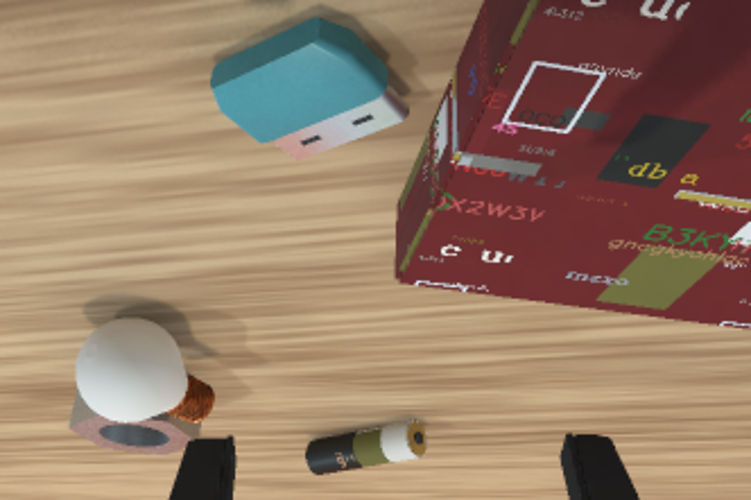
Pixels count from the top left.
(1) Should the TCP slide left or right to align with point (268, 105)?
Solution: Left
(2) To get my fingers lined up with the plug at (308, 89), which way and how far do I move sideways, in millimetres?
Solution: Left by 15 mm
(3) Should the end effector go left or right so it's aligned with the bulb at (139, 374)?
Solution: Left
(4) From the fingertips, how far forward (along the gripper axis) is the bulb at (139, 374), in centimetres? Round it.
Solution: 8 cm
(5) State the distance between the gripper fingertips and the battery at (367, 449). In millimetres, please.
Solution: 209 mm
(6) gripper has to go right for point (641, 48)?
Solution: Yep
